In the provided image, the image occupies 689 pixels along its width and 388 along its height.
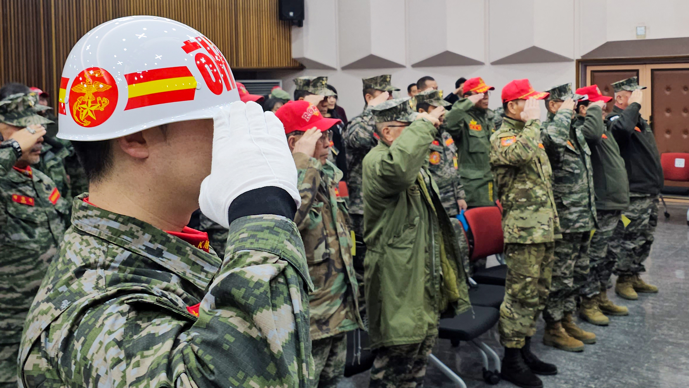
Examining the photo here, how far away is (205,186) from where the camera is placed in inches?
29.3

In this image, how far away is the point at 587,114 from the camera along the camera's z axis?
14.1ft

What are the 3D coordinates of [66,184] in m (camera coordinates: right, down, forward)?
(-1.74, -0.06, 3.78)

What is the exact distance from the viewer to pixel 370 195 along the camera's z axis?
2.75m

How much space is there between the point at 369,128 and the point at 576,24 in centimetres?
469

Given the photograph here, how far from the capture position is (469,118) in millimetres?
5328

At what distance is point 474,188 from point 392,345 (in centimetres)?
286

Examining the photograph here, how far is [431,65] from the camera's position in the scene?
26.5 ft

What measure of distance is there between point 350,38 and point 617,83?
399 centimetres

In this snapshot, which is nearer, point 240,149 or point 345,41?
point 240,149

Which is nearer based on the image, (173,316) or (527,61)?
(173,316)

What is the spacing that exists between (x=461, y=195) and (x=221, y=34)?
4753mm

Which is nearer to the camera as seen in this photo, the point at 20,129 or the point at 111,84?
the point at 111,84

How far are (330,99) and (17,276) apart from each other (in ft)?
12.5

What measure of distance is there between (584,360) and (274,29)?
6.40 meters

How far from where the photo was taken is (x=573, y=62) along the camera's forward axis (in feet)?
24.4

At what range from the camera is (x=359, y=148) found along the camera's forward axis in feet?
14.1

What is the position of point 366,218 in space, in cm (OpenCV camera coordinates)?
(10, 12, 283)

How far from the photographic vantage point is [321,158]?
2.63 m

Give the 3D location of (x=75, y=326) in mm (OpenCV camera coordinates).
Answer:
(-305, 149, 681)

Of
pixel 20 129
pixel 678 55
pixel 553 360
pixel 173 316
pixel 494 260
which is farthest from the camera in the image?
pixel 678 55

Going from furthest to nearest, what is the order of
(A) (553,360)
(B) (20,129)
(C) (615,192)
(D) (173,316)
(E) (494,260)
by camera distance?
(E) (494,260), (C) (615,192), (A) (553,360), (B) (20,129), (D) (173,316)

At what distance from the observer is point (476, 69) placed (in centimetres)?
782
